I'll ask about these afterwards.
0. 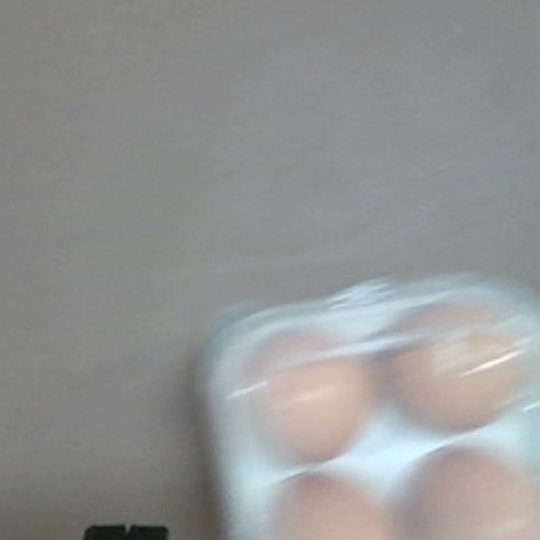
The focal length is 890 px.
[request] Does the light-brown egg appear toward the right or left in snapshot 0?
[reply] right
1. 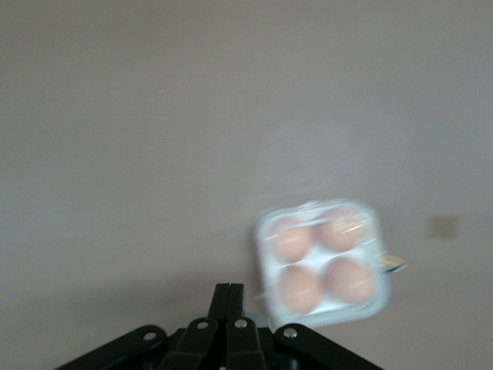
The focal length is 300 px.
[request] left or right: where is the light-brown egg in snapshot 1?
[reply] right
